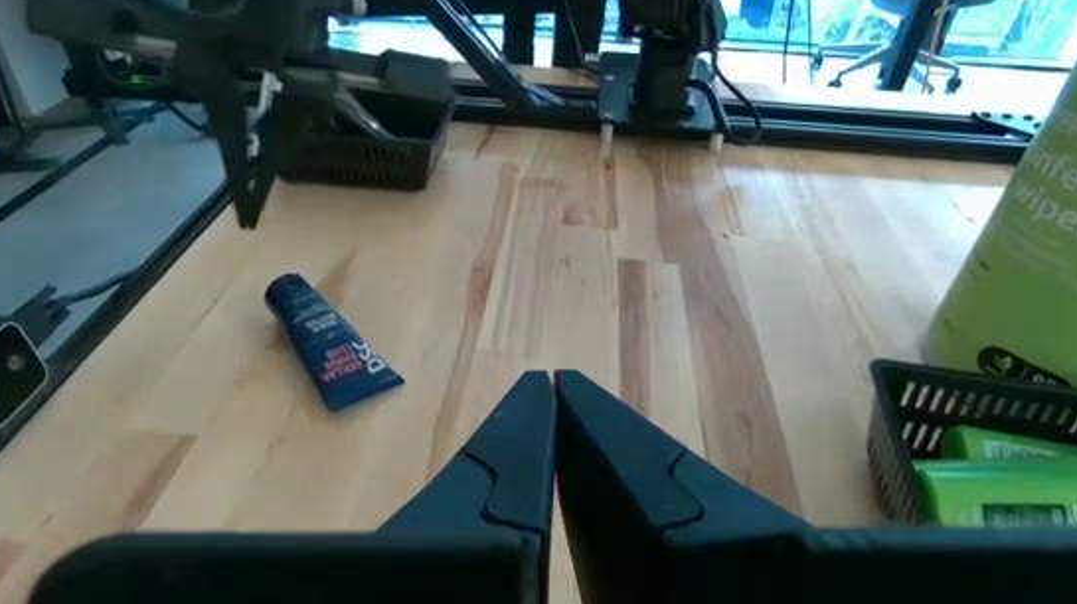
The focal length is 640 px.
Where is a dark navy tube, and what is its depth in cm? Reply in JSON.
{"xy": [352, 374], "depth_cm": 35.8}
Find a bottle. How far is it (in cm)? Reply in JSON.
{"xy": [1024, 324], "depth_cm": 31.6}
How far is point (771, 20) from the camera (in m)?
3.28
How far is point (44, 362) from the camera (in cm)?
34.9
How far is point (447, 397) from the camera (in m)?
0.36
